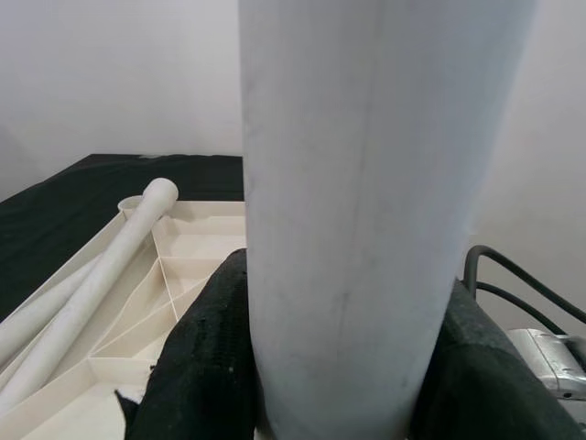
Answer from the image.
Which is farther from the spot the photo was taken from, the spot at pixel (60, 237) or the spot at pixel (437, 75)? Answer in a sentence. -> The spot at pixel (60, 237), it's more distant.
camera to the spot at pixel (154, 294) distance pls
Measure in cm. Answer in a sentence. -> The depth is 39 cm.
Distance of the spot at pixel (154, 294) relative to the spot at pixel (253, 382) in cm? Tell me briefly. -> About 36 cm, straight-line.
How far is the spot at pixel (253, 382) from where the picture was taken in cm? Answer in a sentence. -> The spot at pixel (253, 382) sits about 6 cm away.
